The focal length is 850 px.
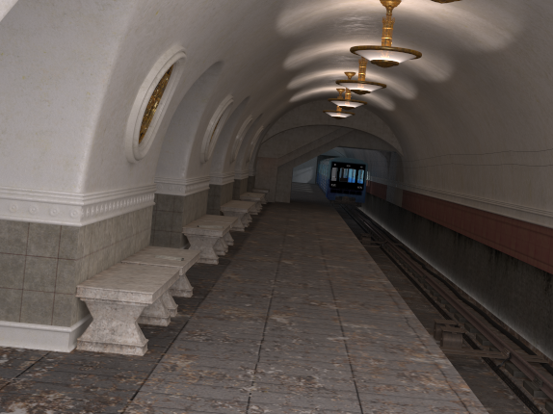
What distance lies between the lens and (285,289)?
1096cm

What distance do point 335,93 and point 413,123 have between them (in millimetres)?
4103

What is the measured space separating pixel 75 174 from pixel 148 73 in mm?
1464

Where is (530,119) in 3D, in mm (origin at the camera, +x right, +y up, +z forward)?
(3982, 1367, 13303)

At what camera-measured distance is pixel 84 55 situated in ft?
20.8

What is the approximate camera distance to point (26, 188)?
21.8 feet

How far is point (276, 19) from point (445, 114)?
9158mm

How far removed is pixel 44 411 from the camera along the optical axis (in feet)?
17.1

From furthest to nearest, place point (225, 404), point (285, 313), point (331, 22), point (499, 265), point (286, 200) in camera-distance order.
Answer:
point (286, 200)
point (499, 265)
point (331, 22)
point (285, 313)
point (225, 404)

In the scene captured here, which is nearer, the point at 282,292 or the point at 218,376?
the point at 218,376

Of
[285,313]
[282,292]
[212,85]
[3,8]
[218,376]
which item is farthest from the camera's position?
[212,85]

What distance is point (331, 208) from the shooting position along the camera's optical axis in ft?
106

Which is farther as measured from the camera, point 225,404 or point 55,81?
point 55,81

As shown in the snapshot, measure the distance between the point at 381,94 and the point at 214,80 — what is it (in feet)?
44.1

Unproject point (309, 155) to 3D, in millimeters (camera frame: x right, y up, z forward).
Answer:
(1308, 2032, 33538)

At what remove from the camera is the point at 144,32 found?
670 centimetres

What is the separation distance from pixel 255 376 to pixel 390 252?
21662mm

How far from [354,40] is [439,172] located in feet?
28.0

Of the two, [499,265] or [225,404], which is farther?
[499,265]

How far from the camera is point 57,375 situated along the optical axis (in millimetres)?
6044

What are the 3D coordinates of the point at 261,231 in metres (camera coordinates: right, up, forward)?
(-0.33, -0.54, 19.24)

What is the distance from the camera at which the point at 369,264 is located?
14663 millimetres

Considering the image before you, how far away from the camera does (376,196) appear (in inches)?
1718
